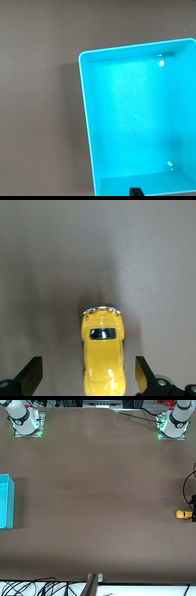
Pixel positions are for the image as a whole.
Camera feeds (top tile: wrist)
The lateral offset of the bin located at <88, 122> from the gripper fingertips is three centimetres right.
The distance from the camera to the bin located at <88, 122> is forty-eight centimetres.
